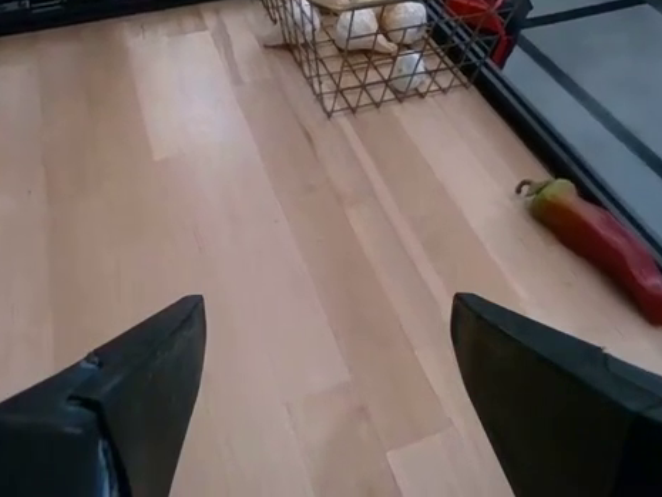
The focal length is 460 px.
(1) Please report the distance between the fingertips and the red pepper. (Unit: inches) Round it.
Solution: The fingertips are 13 in from the red pepper.
